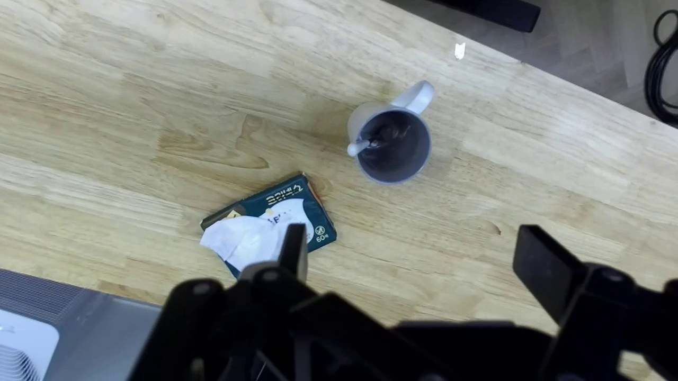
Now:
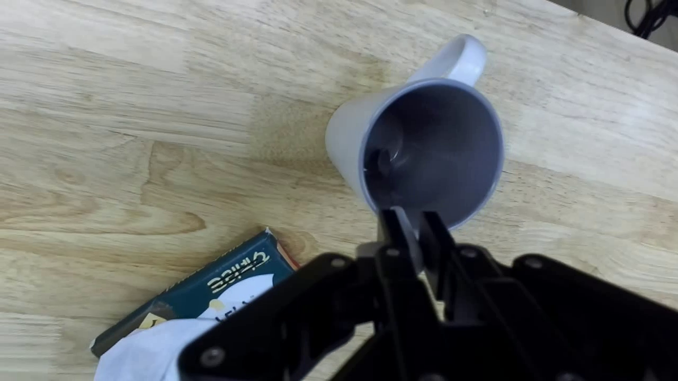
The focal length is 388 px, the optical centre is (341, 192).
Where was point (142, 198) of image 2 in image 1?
[236, 145]
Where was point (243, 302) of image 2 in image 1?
[285, 213]
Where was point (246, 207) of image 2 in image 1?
[292, 158]
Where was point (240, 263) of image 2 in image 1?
[286, 190]
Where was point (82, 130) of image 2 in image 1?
[210, 104]
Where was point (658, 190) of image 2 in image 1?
[572, 186]
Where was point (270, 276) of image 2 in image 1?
[301, 200]
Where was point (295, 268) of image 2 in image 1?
[317, 198]
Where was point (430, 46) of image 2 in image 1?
[417, 75]
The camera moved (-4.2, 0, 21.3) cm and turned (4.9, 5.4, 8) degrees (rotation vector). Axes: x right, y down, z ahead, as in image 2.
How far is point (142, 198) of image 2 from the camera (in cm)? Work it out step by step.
Match in image 1: (236, 145)
Lens distortion: small
With the camera's turn undone = (236, 145) rotated by (-4.9, -5.4, -8) degrees = (193, 195)
Parallax in x = 193 - 142 = 51 px
Pixels from centre = 193 - 341 = -148 px
Depth = (focal length × move right - pixels from centre × move ahead) / parallax = (388 × (-4.2) - (-148) × 21.3) / 51 = (-1629.6 - (-3152.4)) / 51 = 1522.8 / 51 = 29.9 cm
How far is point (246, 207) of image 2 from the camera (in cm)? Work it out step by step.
Match in image 1: (292, 158)
Lens distortion: small
With the camera's turn undone = (292, 158) rotated by (-4.9, -5.4, -8) degrees = (253, 201)
Parallax in x = 253 - 246 = 7 px, too small to triangulate
Depth ≈ 31.7 cm
